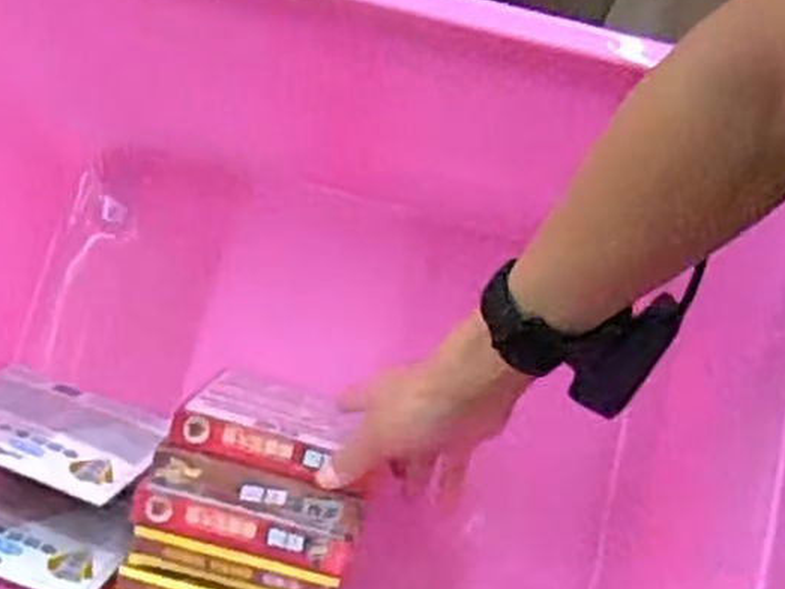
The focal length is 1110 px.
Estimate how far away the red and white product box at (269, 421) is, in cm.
75.0
